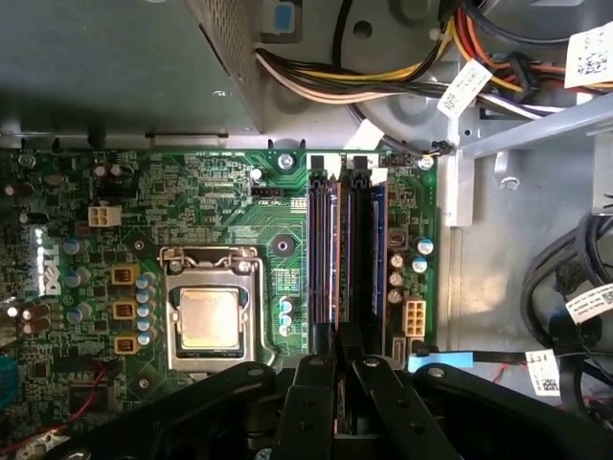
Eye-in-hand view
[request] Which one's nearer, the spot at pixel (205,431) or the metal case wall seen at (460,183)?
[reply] The spot at pixel (205,431) is nearer.
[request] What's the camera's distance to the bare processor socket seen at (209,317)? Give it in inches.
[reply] Roughly 7.7 inches.
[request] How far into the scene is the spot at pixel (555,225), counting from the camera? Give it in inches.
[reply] I'd estimate 8.5 inches.
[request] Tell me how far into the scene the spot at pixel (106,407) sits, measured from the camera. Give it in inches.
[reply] I'd estimate 8.0 inches.
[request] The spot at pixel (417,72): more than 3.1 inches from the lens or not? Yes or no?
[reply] Yes.
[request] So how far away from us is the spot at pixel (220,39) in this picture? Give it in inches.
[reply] The spot at pixel (220,39) sits about 3.8 inches away.
